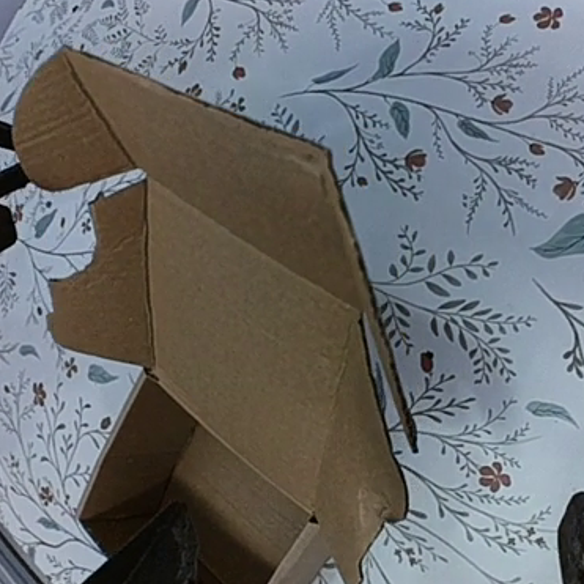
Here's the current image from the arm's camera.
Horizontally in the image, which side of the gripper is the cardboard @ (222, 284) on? Left
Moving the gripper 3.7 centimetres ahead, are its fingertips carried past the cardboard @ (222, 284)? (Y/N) N
